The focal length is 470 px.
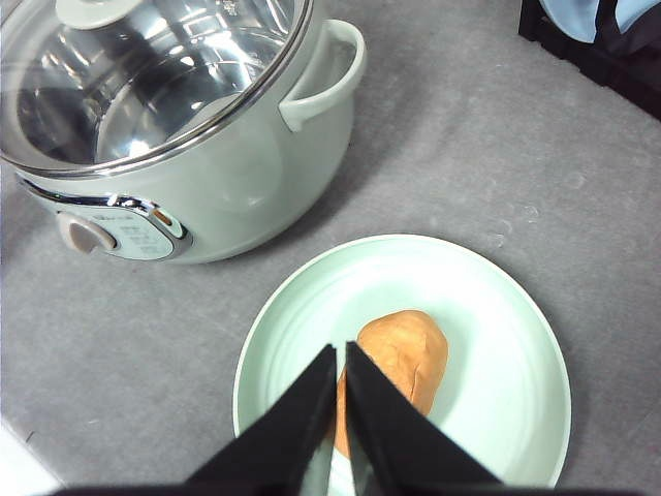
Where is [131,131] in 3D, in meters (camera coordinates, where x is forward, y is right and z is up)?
(0.406, -0.180, 0.099)

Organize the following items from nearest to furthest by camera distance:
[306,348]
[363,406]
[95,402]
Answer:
[363,406], [306,348], [95,402]

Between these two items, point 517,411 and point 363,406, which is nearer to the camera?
point 363,406

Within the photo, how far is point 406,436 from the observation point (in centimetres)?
7.9

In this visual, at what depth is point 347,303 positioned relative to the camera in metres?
0.33

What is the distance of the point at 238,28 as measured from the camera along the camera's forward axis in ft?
1.31

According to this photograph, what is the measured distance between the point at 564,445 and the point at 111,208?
286mm

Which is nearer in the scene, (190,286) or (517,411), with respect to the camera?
(517,411)

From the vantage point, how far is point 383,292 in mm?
332

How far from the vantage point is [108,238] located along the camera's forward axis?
1.001ft

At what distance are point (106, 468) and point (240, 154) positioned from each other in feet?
0.77

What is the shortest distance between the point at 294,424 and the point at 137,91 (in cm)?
40.8

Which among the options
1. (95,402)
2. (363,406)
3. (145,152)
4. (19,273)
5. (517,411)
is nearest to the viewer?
(363,406)

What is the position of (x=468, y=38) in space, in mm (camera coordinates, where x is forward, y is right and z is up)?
(431, 118, 191)

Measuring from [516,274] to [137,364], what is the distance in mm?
285

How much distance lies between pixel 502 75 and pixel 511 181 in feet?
0.35

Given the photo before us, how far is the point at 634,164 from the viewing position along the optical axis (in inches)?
13.38

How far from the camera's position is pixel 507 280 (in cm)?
29.4

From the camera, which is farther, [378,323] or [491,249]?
[491,249]

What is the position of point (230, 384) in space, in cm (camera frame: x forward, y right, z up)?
(33.1, -7.7, -9.8)

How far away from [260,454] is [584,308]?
0.29 m

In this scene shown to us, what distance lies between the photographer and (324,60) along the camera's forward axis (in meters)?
0.29

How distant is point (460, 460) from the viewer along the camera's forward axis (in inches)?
2.86
